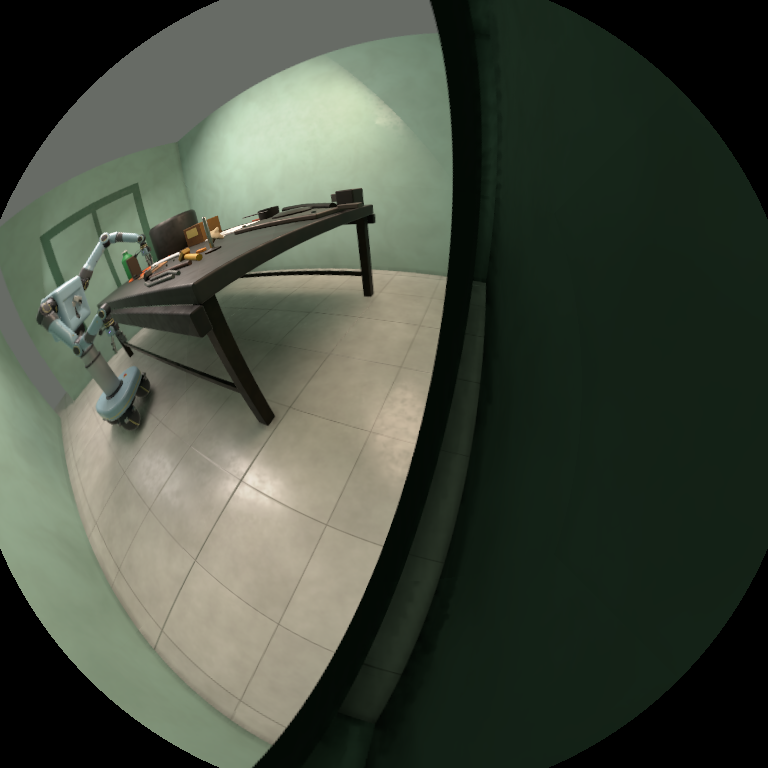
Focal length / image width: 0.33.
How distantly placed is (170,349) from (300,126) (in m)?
2.600

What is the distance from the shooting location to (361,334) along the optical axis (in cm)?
165.3

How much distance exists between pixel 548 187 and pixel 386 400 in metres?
1.084

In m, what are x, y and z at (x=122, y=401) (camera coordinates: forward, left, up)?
(1.005, 1.711, -0.115)

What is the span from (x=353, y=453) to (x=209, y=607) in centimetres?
94.3

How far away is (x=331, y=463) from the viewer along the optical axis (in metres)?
1.008

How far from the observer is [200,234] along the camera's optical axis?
61.82 inches

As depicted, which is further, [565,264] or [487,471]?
[487,471]

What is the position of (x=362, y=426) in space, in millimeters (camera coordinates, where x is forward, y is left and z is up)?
(1135, 98, -194)

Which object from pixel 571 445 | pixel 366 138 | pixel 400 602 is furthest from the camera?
pixel 366 138

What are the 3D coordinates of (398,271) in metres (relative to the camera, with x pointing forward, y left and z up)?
(2.461, -0.152, 1.180)

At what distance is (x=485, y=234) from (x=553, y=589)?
2449 mm

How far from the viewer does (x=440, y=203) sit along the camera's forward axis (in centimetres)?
181.4

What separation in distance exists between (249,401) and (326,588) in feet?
2.754

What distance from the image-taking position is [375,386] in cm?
130.8

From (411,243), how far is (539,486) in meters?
2.464

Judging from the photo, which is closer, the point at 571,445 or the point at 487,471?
the point at 571,445

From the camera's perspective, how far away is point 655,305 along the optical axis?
0.284 ft

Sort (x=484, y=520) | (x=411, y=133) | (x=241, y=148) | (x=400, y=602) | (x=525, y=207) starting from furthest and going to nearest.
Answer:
(x=241, y=148)
(x=411, y=133)
(x=400, y=602)
(x=525, y=207)
(x=484, y=520)

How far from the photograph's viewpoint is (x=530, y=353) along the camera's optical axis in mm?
405

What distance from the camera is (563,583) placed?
113mm

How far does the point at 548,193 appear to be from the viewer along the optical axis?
292 mm
